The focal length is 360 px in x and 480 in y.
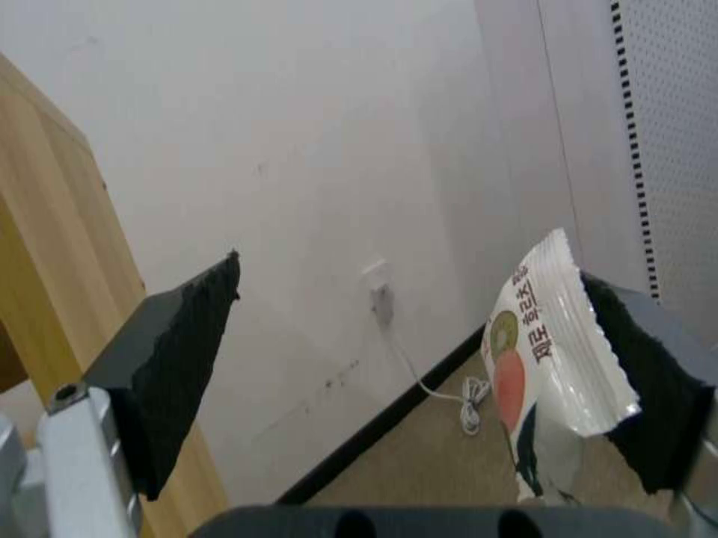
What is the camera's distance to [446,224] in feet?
3.92

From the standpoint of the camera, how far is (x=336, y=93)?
1023 millimetres

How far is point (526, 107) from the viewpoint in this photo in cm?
76.5

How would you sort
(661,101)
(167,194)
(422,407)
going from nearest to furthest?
(661,101)
(167,194)
(422,407)

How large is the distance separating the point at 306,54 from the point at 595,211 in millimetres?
756

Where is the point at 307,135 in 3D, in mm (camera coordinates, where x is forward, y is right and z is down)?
(993, -149, -268)

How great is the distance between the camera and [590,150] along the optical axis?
67.8 cm

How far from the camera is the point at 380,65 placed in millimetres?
1075

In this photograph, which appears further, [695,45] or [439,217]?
[439,217]

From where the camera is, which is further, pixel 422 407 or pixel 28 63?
pixel 422 407

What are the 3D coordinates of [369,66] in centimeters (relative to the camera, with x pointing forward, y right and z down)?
(106.1, 2.3, -44.0)

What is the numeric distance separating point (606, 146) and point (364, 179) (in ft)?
1.99

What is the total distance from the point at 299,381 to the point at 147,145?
0.59 metres

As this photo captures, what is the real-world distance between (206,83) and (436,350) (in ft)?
2.93

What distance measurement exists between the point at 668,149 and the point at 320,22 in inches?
32.50

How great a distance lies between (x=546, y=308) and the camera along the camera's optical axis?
0.09m

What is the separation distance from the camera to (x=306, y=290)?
1.01 m

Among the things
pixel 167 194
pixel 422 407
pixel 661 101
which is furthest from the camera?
pixel 422 407

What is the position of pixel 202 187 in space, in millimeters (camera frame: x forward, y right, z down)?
(888, -392, -145)

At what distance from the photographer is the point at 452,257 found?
1.21m

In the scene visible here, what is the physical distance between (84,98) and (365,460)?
0.98 m

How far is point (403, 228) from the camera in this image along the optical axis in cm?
113.0

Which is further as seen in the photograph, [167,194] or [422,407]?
[422,407]
